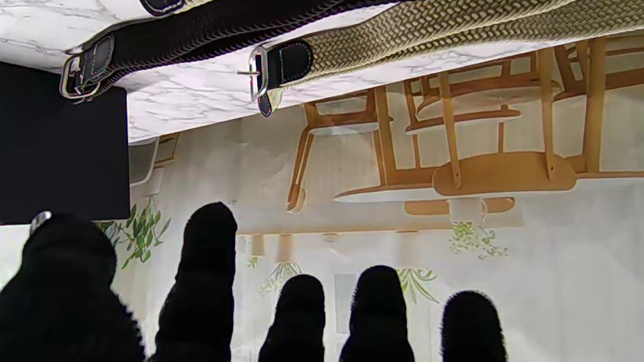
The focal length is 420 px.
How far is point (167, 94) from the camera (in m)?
0.50
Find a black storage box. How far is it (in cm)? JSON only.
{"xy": [31, 147], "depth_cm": 38.6}
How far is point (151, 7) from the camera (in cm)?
23.8
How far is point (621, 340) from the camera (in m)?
0.51
